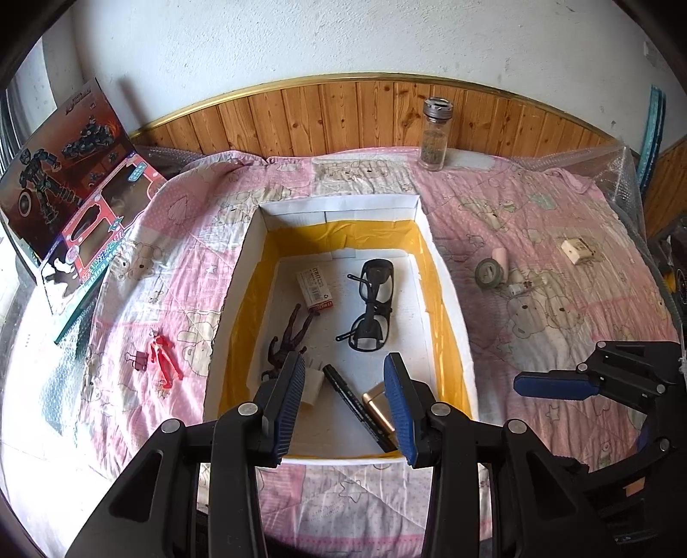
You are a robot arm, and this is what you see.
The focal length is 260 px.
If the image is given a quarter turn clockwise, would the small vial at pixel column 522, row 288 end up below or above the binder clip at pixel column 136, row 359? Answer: Below
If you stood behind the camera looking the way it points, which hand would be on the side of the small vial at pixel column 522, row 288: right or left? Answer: Right
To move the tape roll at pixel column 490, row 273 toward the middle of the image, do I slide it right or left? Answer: Left
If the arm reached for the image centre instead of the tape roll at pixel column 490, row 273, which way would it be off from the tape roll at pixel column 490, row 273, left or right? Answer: Left
